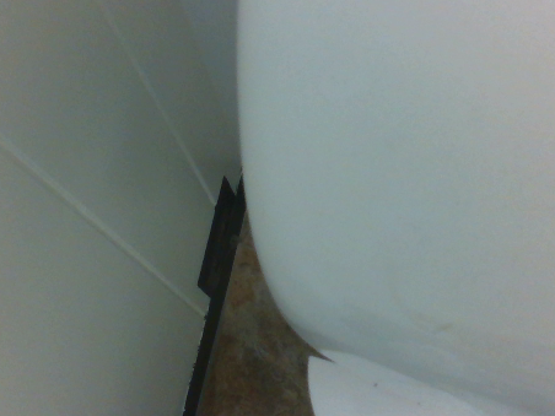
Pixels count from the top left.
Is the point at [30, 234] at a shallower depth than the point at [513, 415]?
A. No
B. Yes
A
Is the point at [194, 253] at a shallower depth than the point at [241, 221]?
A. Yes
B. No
A
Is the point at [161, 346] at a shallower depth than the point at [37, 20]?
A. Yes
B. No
B
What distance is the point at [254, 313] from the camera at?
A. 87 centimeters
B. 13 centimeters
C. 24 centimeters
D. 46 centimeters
A
